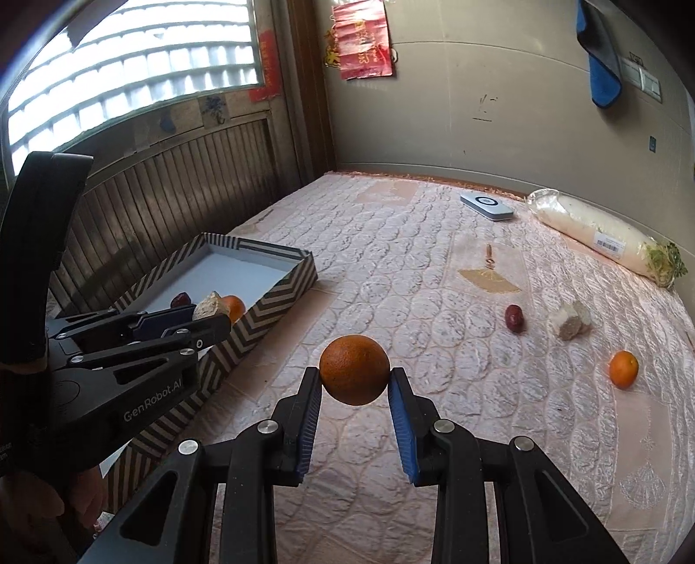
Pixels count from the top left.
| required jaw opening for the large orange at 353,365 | 3.1 cm. |
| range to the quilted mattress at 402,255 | 31.5 cm. |
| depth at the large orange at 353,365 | 10.9 cm. |
